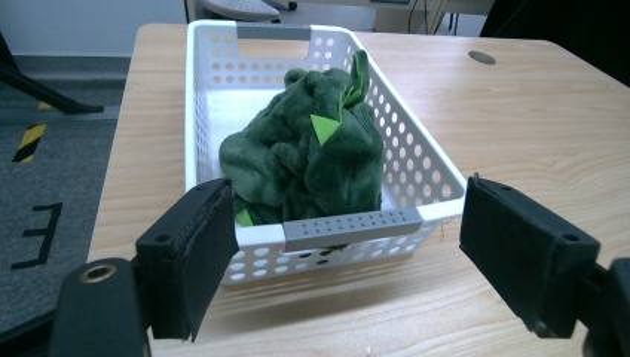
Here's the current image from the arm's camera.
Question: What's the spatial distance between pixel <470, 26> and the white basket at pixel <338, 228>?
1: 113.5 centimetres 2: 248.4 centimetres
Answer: 2

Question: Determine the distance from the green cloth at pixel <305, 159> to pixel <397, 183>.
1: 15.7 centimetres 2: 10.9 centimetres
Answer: 2

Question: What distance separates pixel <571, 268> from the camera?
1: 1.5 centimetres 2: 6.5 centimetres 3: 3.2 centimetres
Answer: 2

